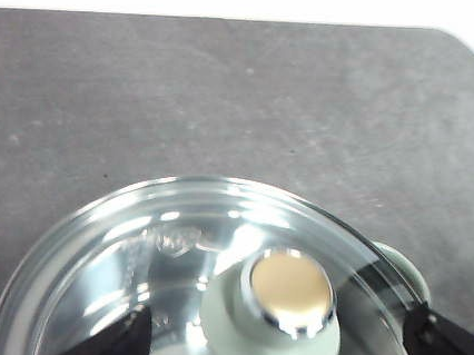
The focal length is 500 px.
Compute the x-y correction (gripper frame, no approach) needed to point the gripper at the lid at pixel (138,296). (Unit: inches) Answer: left 3.4 inches, down 3.1 inches
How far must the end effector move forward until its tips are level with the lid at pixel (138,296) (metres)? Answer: 0.155 metres
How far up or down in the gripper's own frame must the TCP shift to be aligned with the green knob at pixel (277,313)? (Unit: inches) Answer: down 1.6 inches
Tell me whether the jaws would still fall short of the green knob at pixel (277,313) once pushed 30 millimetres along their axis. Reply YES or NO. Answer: YES
